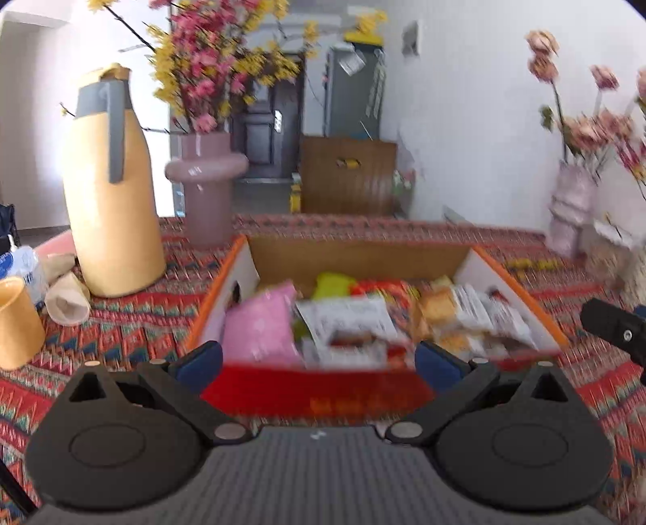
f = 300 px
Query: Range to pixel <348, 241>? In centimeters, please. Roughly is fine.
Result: ~39 centimeters
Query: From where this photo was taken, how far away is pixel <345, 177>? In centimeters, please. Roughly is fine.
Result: ~118 centimeters
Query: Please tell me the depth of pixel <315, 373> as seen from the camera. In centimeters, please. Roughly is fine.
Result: ~19 centimeters
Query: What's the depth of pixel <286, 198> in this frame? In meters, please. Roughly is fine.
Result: ~3.66 meters
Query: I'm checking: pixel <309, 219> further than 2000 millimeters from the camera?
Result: No
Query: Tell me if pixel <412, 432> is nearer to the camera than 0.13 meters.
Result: Yes
